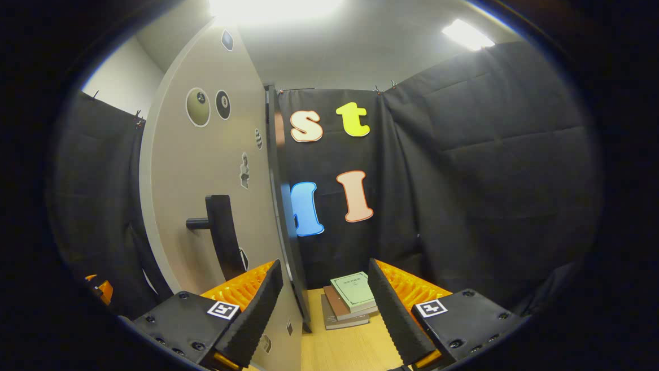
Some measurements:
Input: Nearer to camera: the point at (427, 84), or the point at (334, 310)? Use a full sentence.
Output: Between the point at (427, 84) and the point at (334, 310), the one closer to the camera is the point at (334, 310).
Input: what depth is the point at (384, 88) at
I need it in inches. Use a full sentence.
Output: Looking through the camera, the point at (384, 88) is about 43.6 in away.
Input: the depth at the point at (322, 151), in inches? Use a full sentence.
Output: The point at (322, 151) appears at a camera distance of 36.7 in.
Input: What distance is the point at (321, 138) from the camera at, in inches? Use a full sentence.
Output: From the look of it, the point at (321, 138) is 37.2 in from the camera.
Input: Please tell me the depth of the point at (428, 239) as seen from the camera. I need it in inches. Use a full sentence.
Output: The point at (428, 239) lies at roughly 30.6 in from the camera.
